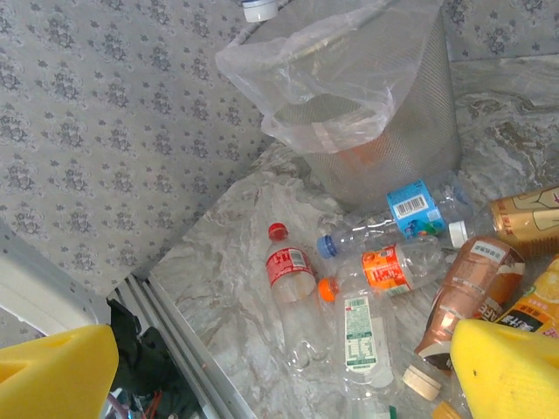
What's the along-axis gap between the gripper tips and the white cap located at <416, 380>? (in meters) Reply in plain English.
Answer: About 0.150 metres along the axis.
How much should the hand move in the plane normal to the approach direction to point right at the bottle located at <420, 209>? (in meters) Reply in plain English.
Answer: Shift 0.163 metres to the right and 0.096 metres down.
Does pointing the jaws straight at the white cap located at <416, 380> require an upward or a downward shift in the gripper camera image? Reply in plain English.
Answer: Move the hand down.
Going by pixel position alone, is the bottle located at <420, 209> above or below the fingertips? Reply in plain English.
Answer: In the 2D image, the bottle located at <420, 209> is above the fingertips.
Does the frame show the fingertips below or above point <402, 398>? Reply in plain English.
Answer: In the frame, the fingertips are above point <402, 398>.
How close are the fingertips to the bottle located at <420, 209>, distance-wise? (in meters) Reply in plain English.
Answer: About 0.346 metres from the bottle located at <420, 209>.
